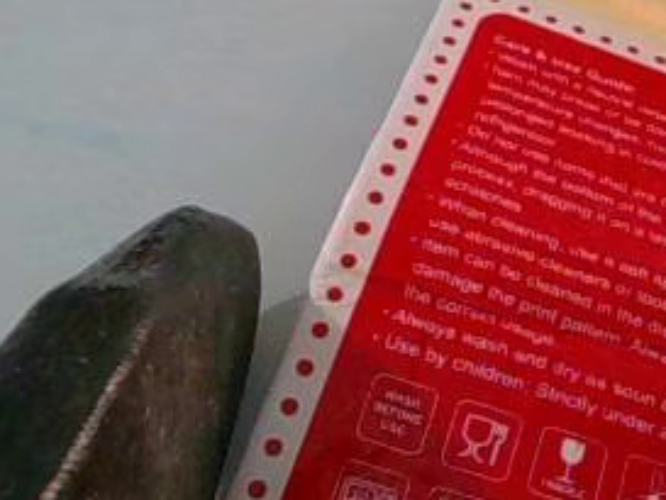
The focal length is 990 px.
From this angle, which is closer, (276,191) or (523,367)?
(523,367)

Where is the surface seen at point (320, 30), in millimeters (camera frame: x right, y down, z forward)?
(-2, -31, 140)

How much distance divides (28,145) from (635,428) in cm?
7.9

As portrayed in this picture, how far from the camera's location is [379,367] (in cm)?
9.6

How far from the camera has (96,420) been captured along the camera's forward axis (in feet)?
0.22

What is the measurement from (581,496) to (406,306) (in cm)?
2.5

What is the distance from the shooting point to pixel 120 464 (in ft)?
0.23

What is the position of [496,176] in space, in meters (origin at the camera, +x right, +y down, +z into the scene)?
(0.018, -0.008, 0.110)

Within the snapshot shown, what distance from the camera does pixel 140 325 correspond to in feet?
0.25

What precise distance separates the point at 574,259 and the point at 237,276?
0.04 metres

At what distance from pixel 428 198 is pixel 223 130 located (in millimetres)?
33

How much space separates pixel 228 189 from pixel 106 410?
2.24 inches

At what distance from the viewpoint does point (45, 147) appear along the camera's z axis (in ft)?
0.41

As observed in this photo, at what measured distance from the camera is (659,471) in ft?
0.30

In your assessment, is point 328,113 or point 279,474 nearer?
point 279,474

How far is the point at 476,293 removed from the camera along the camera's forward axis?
0.10 metres

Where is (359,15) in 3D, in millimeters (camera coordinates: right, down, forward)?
(4, -34, 142)

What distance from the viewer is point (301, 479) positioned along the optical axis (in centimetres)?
8.9

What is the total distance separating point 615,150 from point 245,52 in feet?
0.17

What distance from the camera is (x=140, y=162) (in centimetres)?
12.5
